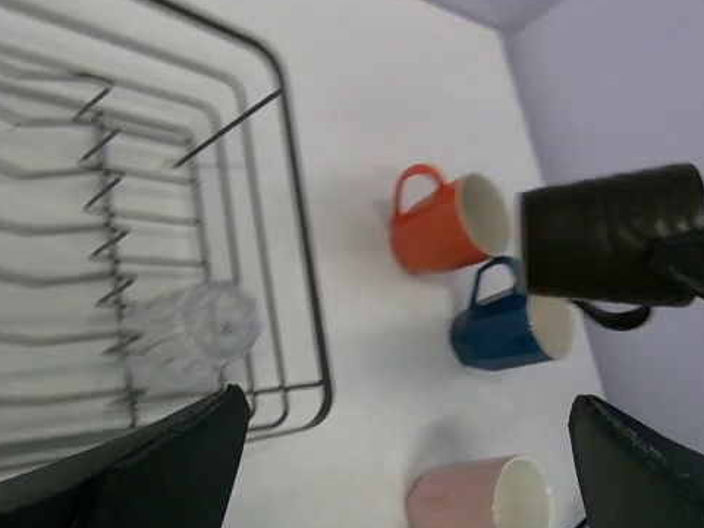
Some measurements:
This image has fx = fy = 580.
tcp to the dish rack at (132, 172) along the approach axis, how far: 26 cm or so.
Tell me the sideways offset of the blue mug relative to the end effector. For the blue mug: 8 cm to the right.
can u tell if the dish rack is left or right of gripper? Left, judging by the image.
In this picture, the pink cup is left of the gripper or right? Right, judging by the image.
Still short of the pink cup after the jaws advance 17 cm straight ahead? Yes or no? no
